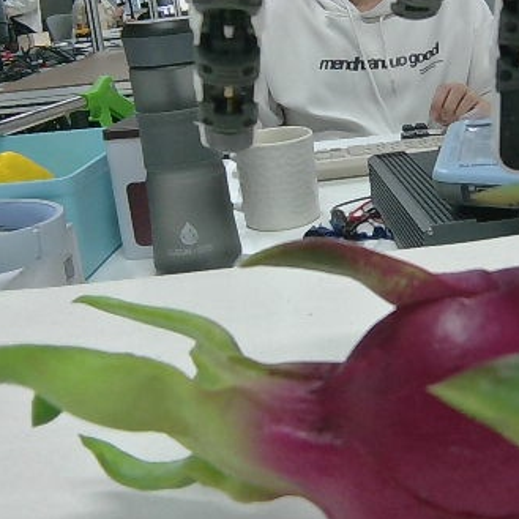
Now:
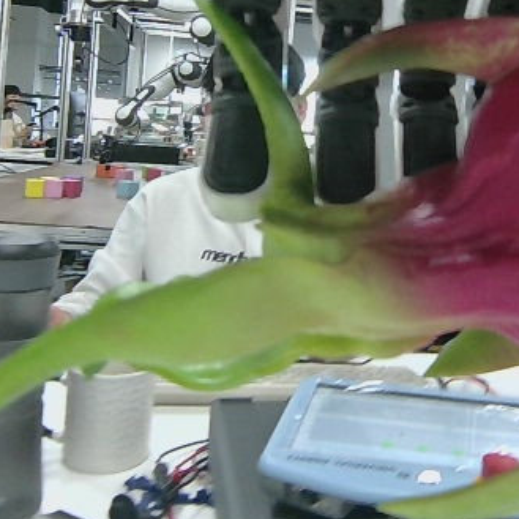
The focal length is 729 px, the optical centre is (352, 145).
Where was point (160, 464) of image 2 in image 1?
[335, 211]
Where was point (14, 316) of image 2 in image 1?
[184, 86]
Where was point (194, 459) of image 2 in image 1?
[363, 209]
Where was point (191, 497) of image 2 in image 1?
[369, 234]
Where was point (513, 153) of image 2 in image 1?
out of view
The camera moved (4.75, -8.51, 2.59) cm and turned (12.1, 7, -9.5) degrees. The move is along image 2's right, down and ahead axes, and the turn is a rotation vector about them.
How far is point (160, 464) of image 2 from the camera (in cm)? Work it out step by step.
Same point in image 1: (335, 211)
Lens distortion: small
With the camera's turn undone = (335, 211) rotated by (-12.1, -7, 9.5) degrees = (218, 361)
Disparity in y = 361 − 464 = -103 px
Pixels from centre = 361 − 145 = 216 px
Depth = (focal length × move down − pixels from centre × move ahead) / disparity = (729 × (-8.51) − 216 × 2.59) / (-103) = (-6203.79 − 559.44) / (-103) = -6763.23 / (-103) = 65.7 cm
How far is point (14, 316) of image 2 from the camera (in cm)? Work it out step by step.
Same point in image 1: (184, 86)
Lens distortion: small
With the camera's turn undone = (184, 86) rotated by (-12.1, -7, 9.5) degrees = (87, 205)
Disparity in y = 205 − 316 = -111 px
Pixels from centre = 205 − 145 = 60 px
Depth = (focal length × move down − pixels from centre × move ahead) / disparity = (729 × (-8.51) − 60 × 2.59) / (-111) = (-6203.79 − 155.4) / (-111) = -6359.19 / (-111) = 57.3 cm
